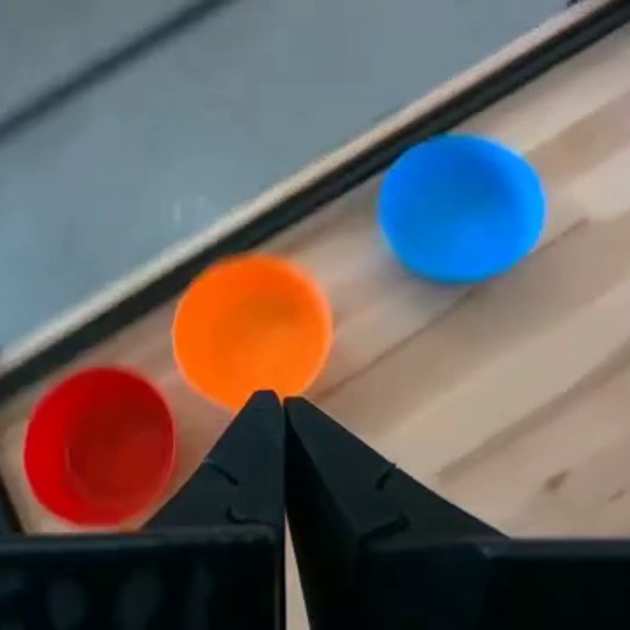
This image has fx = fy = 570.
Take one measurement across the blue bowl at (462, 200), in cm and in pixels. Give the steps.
Actual span ≈ 12.1 cm
Opposite edges: (378, 209), (545, 209)
Apparent span = 545 - 378 = 167 px
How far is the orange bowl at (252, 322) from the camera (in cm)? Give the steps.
Actual span ≈ 12.0 cm
Opposite edges: (174, 347), (327, 311)
Apparent span = sqrt((327 - 174)^2 + (347 - 311)^2) = 157 px
Depth = focal length * actual span / apparent span = 570 * 12.0 / 157 = 43.6 cm
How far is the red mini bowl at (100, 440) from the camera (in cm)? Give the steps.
Actual span ≈ 11.5 cm
Opposite edges: (25, 447), (175, 447)
Apparent span = 175 - 25 = 150 px
Depth = focal length * actual span / apparent span = 570 * 11.5 / 150 = 43.7 cm
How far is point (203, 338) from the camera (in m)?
0.455
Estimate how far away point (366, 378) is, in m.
0.446
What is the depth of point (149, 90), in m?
1.601
